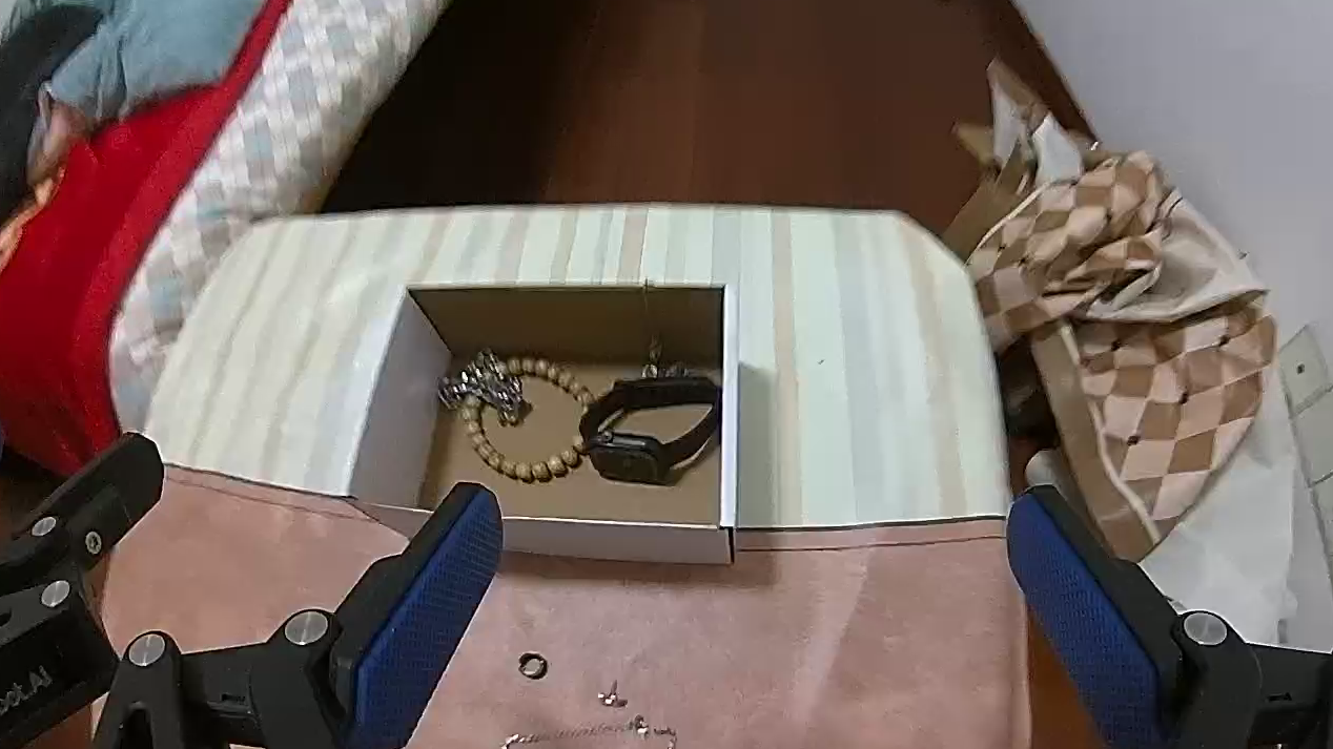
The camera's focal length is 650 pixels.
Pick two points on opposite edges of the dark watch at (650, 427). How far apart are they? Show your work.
Physical size ≈ 5.7 cm
Endpoints: (650, 377), (650, 484)
Apparent size = 484 - 377 = 107 px
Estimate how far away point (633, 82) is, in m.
1.246
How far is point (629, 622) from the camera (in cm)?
28.3
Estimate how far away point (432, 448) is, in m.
0.330
